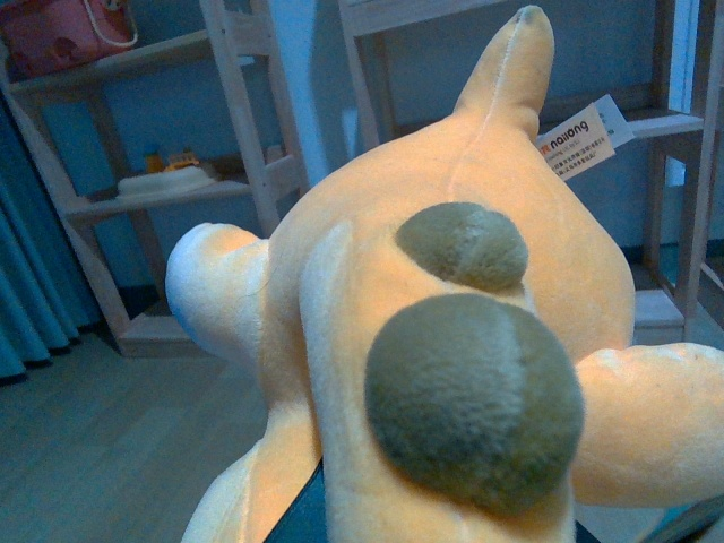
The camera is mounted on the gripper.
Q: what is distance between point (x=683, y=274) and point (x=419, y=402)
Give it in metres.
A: 1.085
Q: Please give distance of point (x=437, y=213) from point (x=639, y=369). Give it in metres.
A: 0.076
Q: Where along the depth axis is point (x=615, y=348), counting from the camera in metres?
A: 0.121
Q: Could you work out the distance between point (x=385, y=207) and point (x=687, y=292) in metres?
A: 1.066
